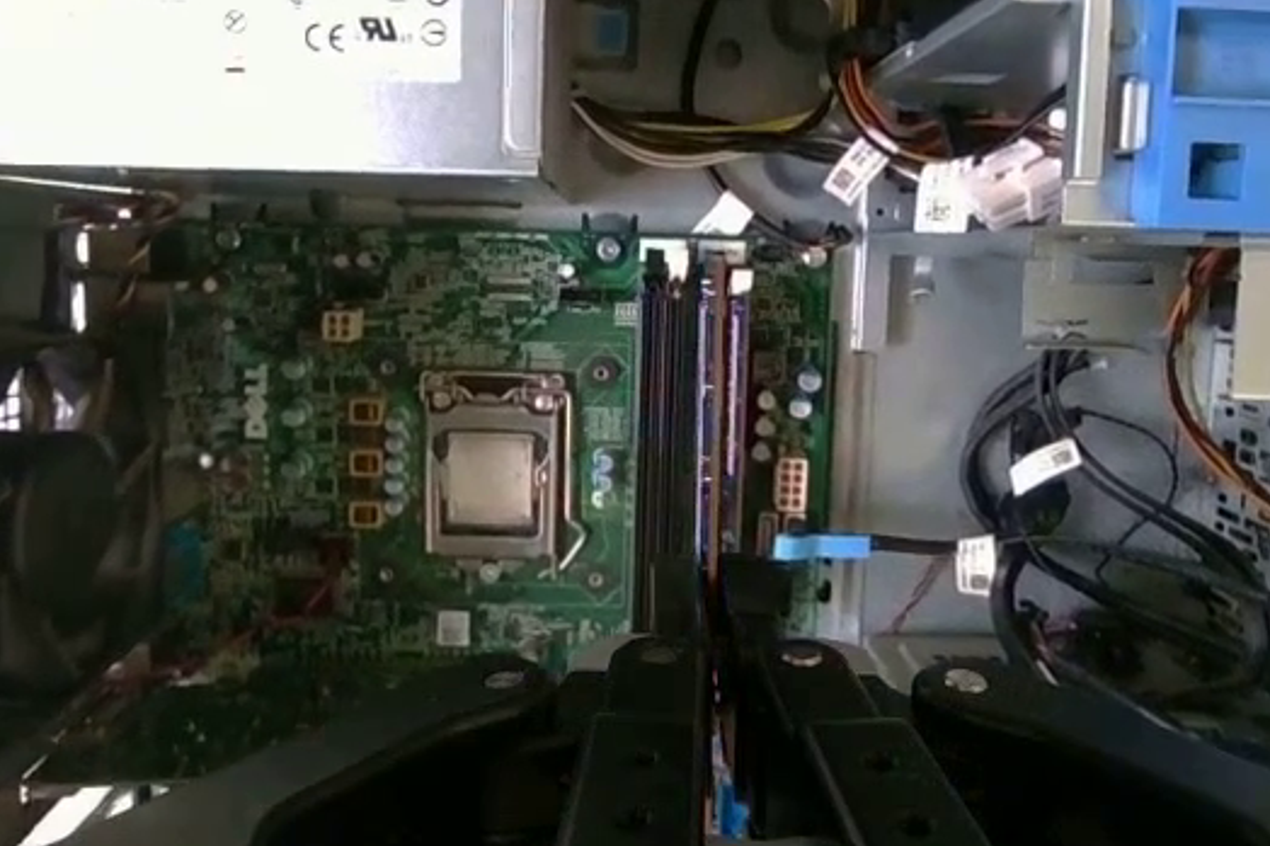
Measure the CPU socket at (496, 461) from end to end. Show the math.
Actual size ≈ 6.6 cm
Opposite edges: (496, 372), (496, 558)
Apparent size = 558 - 372 = 186 px
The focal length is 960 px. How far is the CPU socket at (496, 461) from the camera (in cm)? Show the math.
Depth = focal length · actual size / apparent size = 960 · 6.6 / 186 = 34.1 cm
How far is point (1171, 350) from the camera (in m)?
0.299
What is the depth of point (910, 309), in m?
0.357
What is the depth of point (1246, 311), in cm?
19.5
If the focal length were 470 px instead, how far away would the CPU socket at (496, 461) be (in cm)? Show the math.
Depth = focal length · actual size / apparent size = 470 · 6.6 / 186 = 16.7 cm
